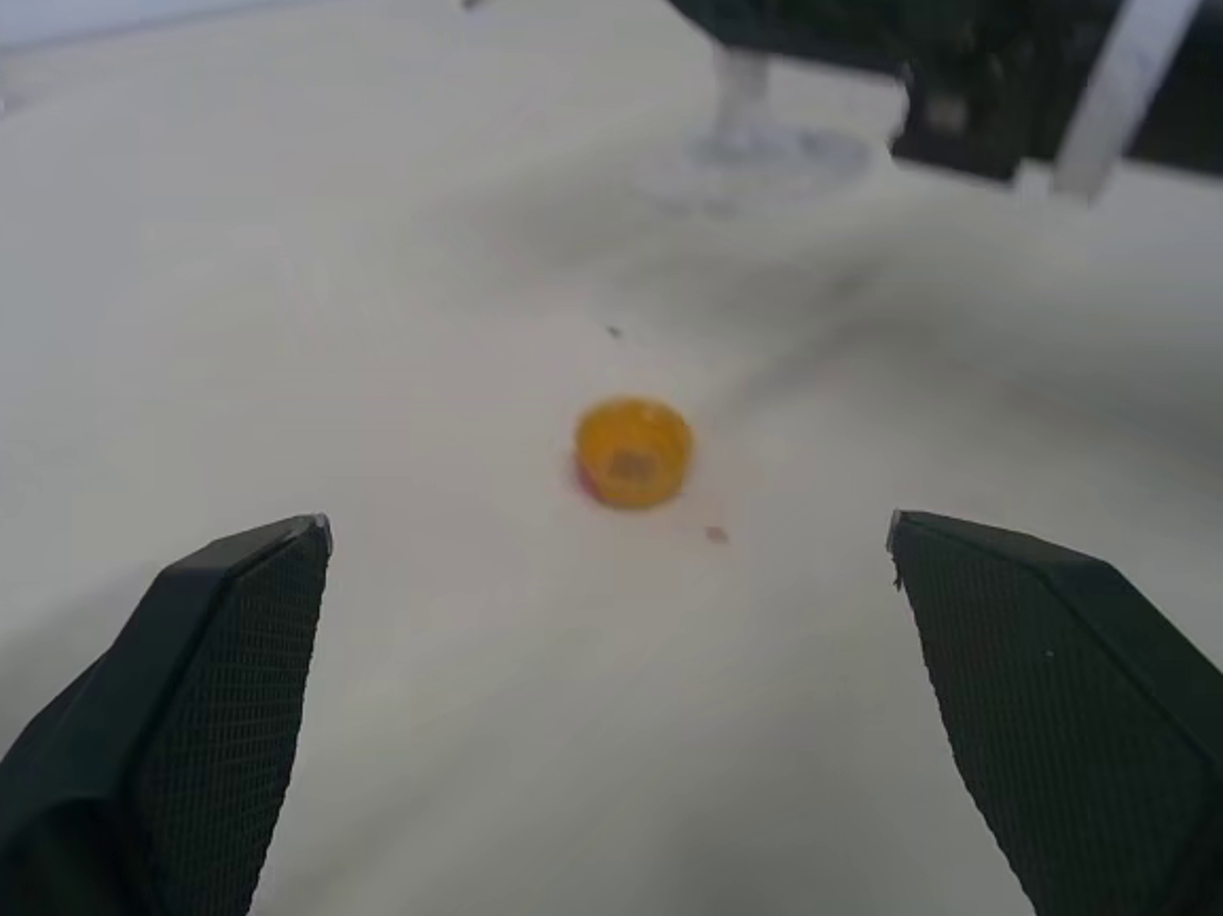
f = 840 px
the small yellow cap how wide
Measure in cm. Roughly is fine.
3cm

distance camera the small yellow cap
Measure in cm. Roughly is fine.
21cm

